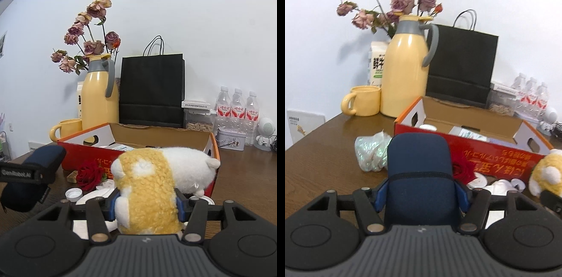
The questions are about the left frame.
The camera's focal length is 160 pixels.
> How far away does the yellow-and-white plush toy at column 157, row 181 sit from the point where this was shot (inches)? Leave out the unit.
4.5
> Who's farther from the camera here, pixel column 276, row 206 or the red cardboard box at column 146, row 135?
red cardboard box at column 146, row 135
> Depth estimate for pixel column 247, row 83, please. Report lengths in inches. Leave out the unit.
20.7
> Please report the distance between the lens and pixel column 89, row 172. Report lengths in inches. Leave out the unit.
10.5
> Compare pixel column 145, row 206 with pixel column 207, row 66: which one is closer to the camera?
pixel column 145, row 206
